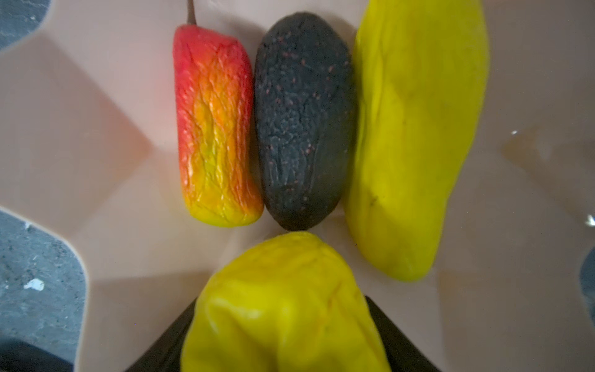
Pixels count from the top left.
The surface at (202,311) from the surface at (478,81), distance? about 11.7 cm
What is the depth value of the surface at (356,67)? about 9.1 cm
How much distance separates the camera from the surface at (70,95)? about 7.9 cm
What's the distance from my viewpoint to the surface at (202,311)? about 6.2 cm
